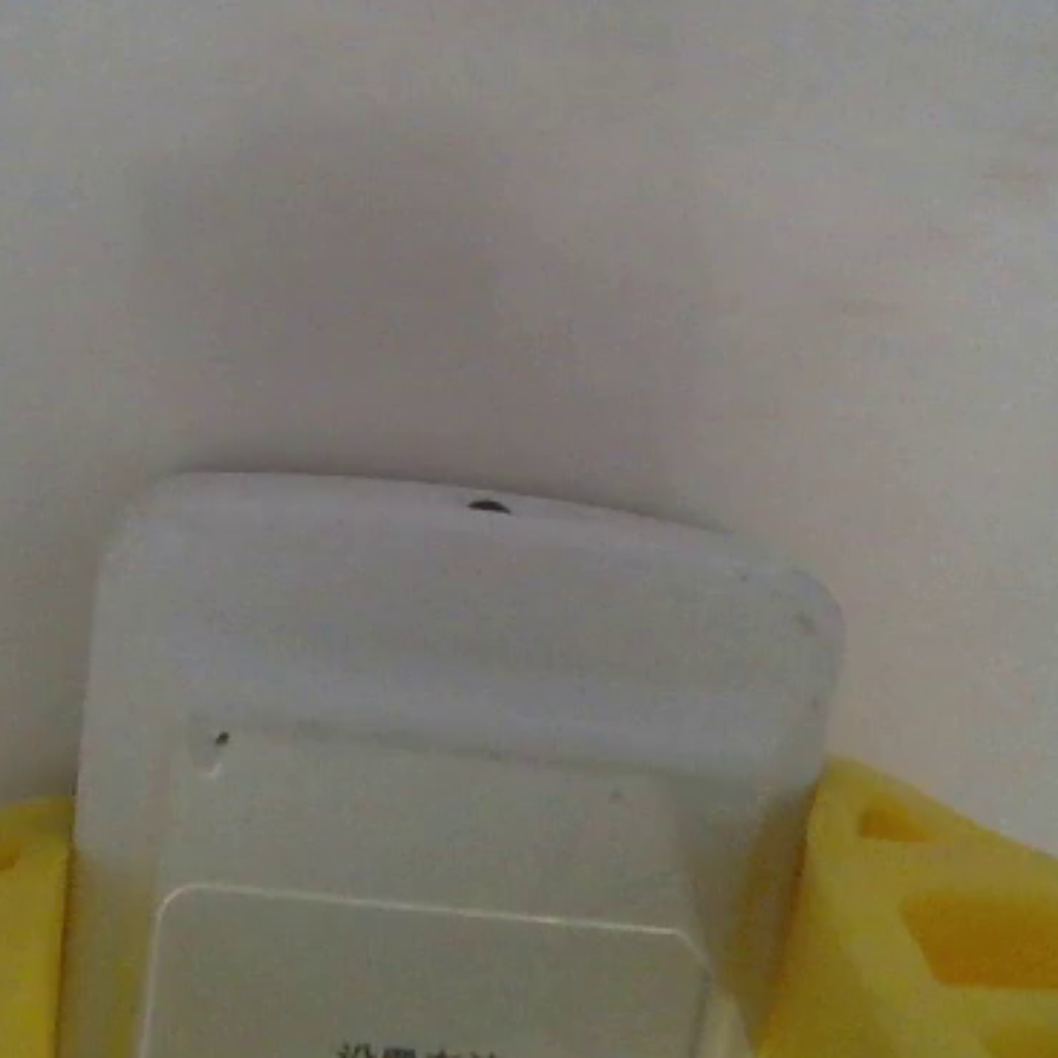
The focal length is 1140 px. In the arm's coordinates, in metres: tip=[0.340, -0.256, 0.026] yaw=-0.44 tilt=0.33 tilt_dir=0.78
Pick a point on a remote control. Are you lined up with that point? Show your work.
Remote control: pixel (459, 719)
Going straight down, the gripper lands at: (421, 847)
Offset right in the picture: about 0.002 m
Offset up in the picture: about 0.015 m
Picture right, in the arm's axes = (cos(yaw), sin(yaw)) = (cos(-0.44), sin(-0.44)) = (0.905, -0.426)
Picture up, in the arm's axes = (-sin(yaw), cos(yaw)) = (0.426, 0.905)
Move = offset right * picture right + offset up * picture up = 0.002 * (0.905, -0.426) + 0.015 * (0.426, 0.905) = (0.008, 0.013) m
Target = tip + move = (0.340, -0.256) + (0.008, 0.013) = (0.348, -0.243) m
Length of the move = sqrt(0.008^2 + 0.013^2) = 0.015 m
Lined up (within 0.02 m)? 0.015 < 0.02, so yes
